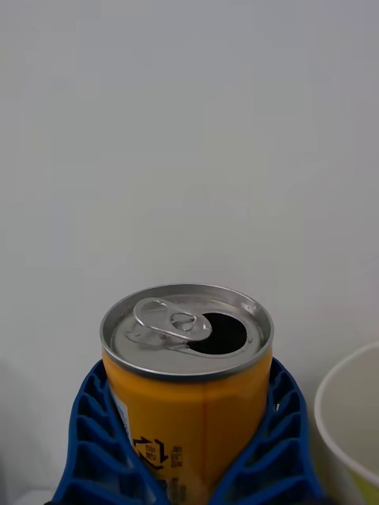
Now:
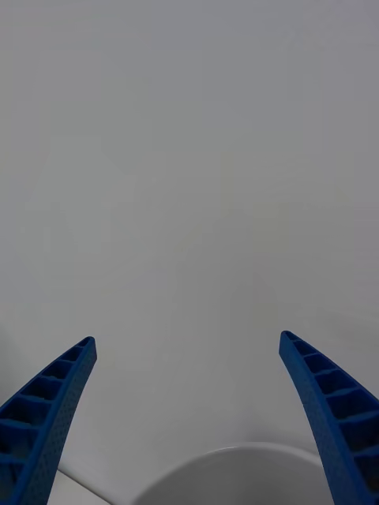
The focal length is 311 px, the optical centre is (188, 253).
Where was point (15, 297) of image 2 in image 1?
[40, 333]
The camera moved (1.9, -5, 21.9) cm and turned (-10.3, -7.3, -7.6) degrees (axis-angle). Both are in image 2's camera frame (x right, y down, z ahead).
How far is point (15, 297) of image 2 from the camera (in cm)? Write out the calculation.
Same point in image 1: (40, 333)
Lens distortion: small
Corrected for the turn = (40, 333) rotated by (10.3, 7.3, 7.6) degrees = (84, 257)
Shift in x = 84 − 15 = 69 px
Pixels from centre = 84 − 188 = -104 px
Depth = (focal length × move right − pixels from centre × move ahead) ÷ shift = (311 × 1.9 − (-104) × 21.9) ÷ 69 = (590.9 − (-2277.6)) ÷ 69 = 2868.5 ÷ 69 = 41.6 cm
